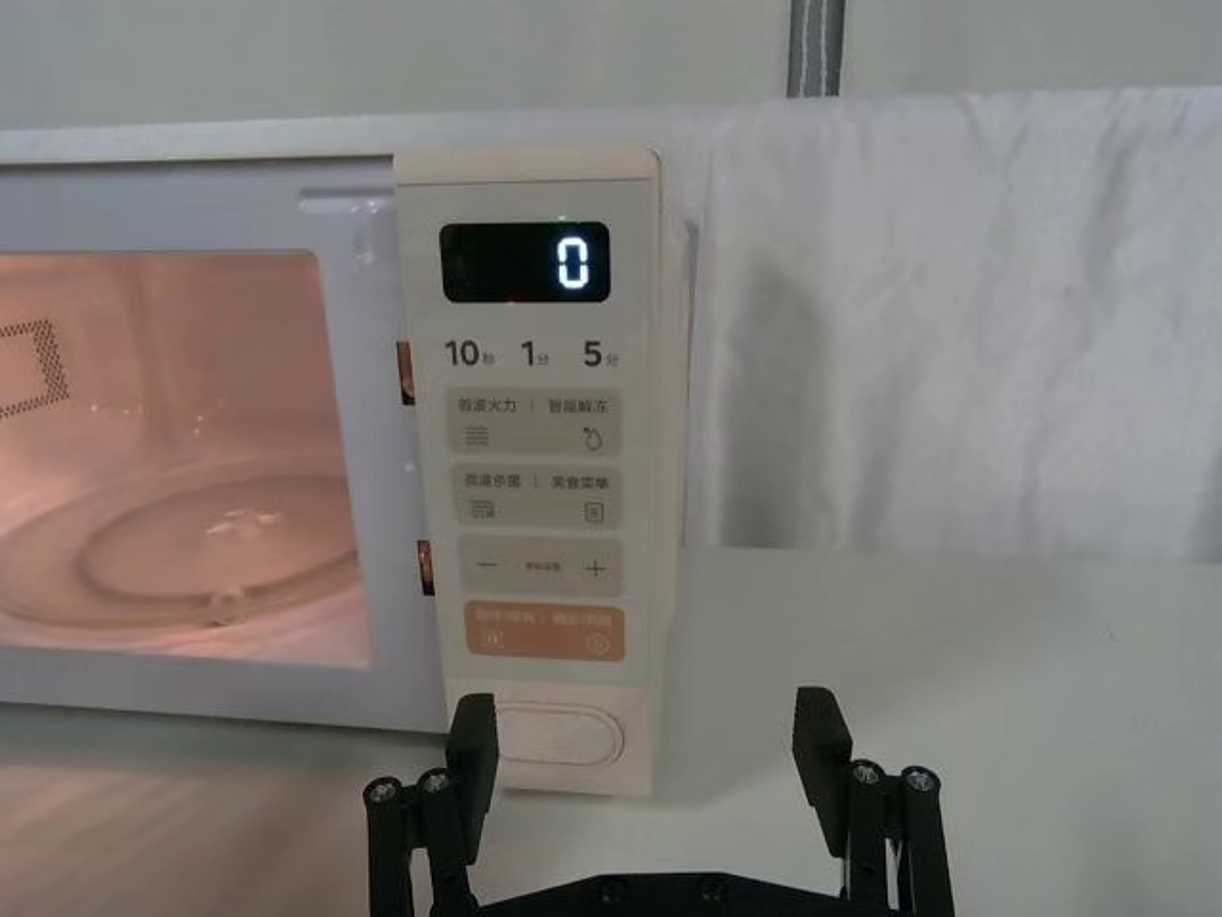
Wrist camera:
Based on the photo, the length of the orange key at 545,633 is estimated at 2.3 inches.
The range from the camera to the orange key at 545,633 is 10.8 inches.
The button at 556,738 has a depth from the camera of 11.4 inches.
